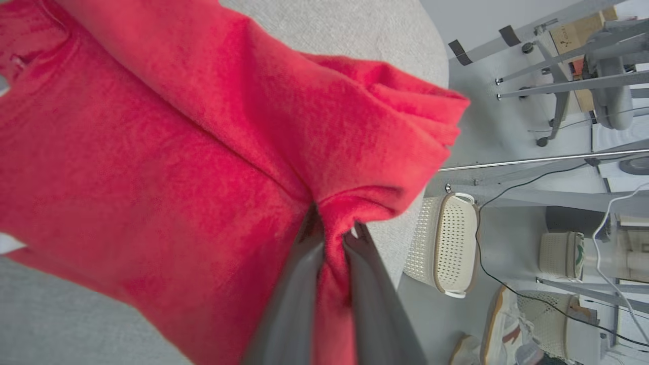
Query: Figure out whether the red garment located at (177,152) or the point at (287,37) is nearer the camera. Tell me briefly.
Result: The red garment located at (177,152), I think.
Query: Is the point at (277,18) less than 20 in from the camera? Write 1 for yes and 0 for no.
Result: 1
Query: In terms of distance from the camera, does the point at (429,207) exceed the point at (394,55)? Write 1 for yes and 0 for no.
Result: 1
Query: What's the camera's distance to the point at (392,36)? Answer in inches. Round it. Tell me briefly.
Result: 10 in, roughly.
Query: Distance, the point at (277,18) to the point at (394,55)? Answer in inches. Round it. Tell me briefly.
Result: Looks like 5 in.
